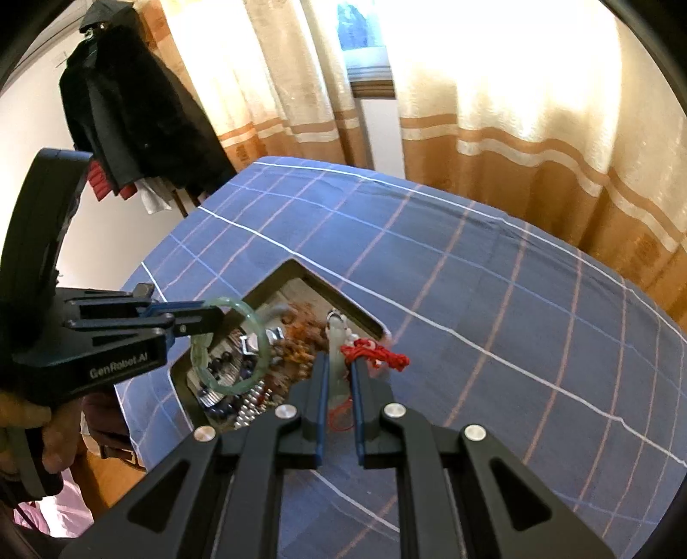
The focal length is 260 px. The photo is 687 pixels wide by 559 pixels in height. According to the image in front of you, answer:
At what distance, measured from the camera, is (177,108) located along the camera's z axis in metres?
0.661

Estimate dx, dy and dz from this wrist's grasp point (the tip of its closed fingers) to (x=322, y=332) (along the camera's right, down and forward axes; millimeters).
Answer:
(-14, 1, 121)

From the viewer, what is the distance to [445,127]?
56.5 centimetres

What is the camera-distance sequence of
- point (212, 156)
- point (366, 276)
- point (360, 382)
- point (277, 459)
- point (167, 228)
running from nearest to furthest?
point (277, 459)
point (360, 382)
point (366, 276)
point (212, 156)
point (167, 228)

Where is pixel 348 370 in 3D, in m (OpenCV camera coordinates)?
(0.006, 0.035, 0.116)

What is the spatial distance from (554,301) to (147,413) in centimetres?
52.8

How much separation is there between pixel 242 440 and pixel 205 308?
12.0cm

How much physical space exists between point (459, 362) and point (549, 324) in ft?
0.390

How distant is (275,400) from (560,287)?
34.9 centimetres

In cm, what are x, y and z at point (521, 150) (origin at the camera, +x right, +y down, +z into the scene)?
(41.8, -32.1, 41.6)

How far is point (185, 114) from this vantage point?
72.6 cm

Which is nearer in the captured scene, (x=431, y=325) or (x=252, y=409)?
(x=252, y=409)

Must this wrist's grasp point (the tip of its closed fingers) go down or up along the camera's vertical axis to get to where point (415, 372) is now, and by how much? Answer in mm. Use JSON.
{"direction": "down", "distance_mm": 38}

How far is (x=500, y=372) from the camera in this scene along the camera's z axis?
0.684 feet

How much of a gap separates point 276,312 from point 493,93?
617 millimetres

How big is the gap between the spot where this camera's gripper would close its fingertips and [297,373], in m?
0.114

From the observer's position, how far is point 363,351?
0.118m

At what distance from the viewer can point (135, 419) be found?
259mm

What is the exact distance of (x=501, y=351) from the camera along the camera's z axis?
8.59 inches

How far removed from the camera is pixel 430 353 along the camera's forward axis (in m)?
0.238

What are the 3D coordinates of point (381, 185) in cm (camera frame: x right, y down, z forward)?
(7.4, -17.3, 39.3)

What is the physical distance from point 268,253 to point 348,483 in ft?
1.016

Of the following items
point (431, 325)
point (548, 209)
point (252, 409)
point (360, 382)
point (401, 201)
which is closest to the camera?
point (360, 382)

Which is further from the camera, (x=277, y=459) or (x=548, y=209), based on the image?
(x=548, y=209)

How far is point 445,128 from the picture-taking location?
566 millimetres

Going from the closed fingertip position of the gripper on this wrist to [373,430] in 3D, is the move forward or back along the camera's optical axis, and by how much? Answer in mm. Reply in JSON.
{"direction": "back", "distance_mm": 56}

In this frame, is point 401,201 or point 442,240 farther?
point 401,201
